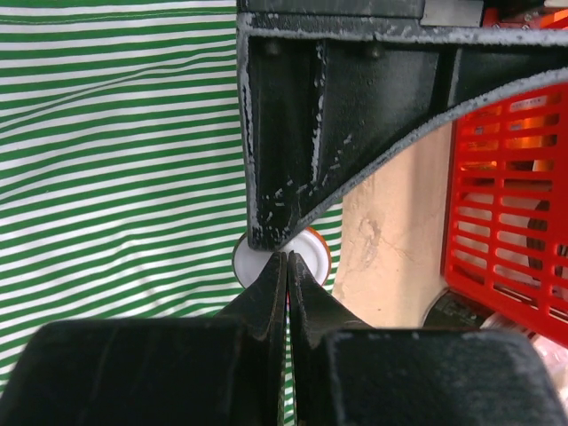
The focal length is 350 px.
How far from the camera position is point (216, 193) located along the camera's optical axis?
0.869 feet

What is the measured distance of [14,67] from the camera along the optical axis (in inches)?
8.33

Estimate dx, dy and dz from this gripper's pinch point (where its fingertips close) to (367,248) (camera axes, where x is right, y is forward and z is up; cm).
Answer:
(7.3, 17.9, -1.1)

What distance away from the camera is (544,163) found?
10.29 inches

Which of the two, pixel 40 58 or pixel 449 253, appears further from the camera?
pixel 449 253

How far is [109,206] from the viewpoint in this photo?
241mm

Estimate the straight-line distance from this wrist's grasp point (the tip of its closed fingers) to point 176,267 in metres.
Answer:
0.141

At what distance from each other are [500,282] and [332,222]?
0.150 m

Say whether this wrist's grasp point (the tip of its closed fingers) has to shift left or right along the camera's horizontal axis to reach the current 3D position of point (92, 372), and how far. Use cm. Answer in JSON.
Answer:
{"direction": "left", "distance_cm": 1.6}

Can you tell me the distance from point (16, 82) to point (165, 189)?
4.26 inches

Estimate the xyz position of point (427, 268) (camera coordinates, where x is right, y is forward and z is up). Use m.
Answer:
(0.140, 0.358, -0.051)

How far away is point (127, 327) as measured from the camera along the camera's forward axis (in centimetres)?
3.4

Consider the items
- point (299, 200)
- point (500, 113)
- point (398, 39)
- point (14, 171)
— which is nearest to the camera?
point (398, 39)

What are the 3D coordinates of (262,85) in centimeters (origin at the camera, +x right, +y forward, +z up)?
(-0.9, 11.1, 4.2)

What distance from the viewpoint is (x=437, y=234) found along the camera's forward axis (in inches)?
14.12

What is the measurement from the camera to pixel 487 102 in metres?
0.099

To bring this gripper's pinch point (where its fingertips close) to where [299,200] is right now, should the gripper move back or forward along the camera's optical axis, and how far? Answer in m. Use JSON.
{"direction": "back", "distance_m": 0.021}

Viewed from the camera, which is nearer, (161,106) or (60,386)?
(60,386)

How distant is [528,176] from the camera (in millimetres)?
266

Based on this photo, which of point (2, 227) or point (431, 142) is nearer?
point (2, 227)

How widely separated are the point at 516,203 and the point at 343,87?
243mm

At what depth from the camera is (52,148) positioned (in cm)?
22.1

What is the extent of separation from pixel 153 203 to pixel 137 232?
0.078 ft

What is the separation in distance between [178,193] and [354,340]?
24.3 cm

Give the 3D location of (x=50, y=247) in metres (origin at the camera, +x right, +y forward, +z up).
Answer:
(-0.160, 0.229, -0.019)

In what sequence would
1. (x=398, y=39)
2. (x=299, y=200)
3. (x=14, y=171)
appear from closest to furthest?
(x=398, y=39) < (x=299, y=200) < (x=14, y=171)
